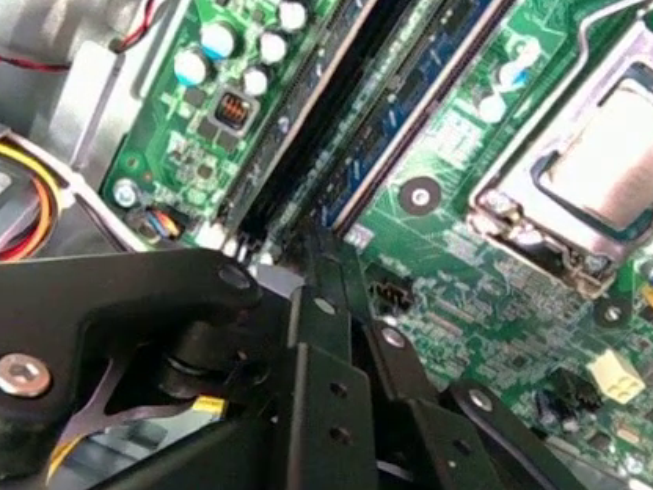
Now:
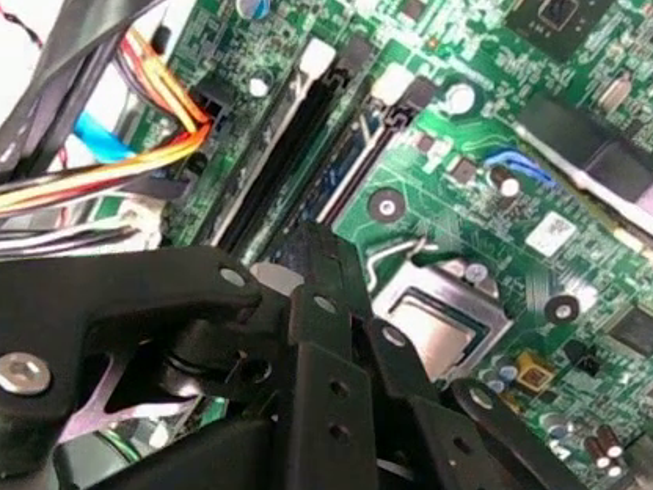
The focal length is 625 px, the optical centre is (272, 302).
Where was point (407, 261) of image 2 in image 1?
[634, 24]
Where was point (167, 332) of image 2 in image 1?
on the gripper
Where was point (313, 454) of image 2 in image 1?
on the gripper
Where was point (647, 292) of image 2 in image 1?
out of view
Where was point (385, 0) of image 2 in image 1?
out of view
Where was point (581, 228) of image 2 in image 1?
out of view
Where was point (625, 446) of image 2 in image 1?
out of view
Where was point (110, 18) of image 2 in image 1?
out of view
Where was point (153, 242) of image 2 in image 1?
out of view
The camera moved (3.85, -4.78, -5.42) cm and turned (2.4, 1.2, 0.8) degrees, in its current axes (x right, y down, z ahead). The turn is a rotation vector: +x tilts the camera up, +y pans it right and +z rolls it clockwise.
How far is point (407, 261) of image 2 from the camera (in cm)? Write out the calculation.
Match in image 1: (634, 24)
Lens distortion: small
Without the rotation = (634, 24) rotated by (-2.4, -1.2, -0.8) degrees = (607, 53)
Disparity in y = 53 - 261 = -208 px
Pixels from centre = 53 - 302 = -249 px
Depth = (focal length · move down - pixels from centre · move ahead) / disparity = (625 · (-4.78) - (-249) · (-5.42)) / (-208) = (-2987.5 - 1349.58) / (-208) = -4337.08 / (-208) = 20.9 cm
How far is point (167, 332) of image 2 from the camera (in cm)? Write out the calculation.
Match in image 1: it moves with the camera, so can't triangulate
Depth ≈ 11.0 cm
